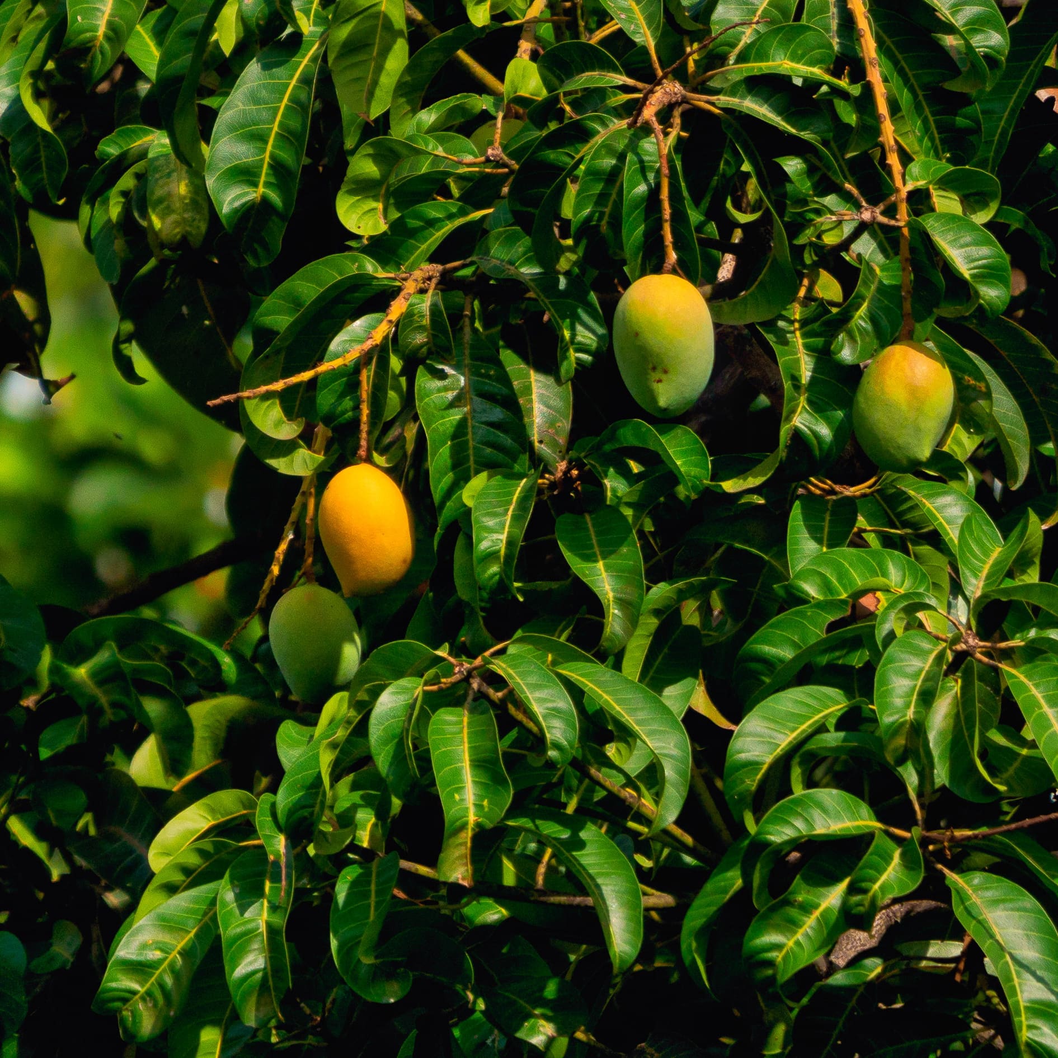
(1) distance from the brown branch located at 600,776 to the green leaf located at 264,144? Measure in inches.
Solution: roughly 22.2 in
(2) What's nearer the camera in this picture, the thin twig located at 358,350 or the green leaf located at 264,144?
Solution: The thin twig.
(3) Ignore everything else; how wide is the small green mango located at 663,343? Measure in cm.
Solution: Just about 6.9 cm.
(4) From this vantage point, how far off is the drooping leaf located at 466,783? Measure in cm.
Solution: The depth is 114.6 cm.
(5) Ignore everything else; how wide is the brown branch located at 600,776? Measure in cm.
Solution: I'd put it at 0.9 cm.
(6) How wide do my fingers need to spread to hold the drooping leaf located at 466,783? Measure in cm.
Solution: 4.9 cm, roughly.
